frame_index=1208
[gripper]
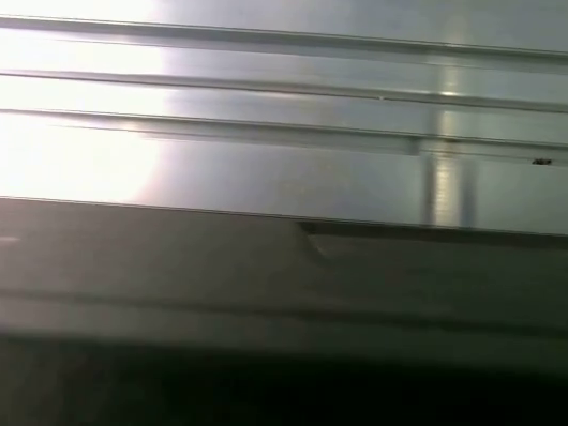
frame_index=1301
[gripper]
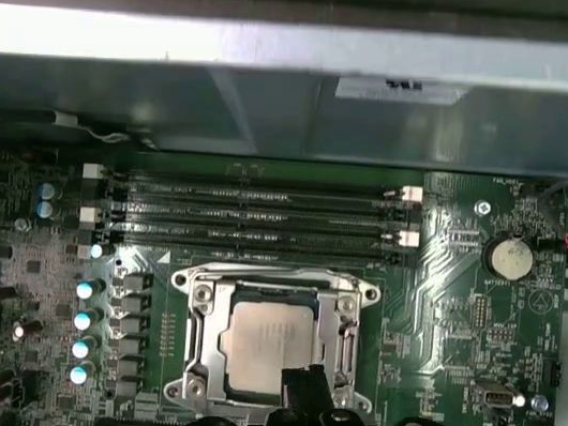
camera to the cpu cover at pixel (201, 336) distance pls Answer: 8.1 inches.
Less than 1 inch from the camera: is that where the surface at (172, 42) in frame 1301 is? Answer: Nope.
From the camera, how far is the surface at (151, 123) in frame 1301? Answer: 6.7 inches.
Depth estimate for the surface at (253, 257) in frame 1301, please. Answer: 8.2 inches.
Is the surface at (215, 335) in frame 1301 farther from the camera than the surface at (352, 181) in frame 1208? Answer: Nope.
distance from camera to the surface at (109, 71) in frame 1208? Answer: 7.6 inches.
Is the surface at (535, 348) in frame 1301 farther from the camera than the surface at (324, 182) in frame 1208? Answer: Nope.
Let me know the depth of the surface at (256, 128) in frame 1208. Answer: 8.0 inches.
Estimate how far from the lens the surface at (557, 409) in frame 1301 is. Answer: 8.7 inches.
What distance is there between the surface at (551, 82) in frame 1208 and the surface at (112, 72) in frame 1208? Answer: 7.9 inches.
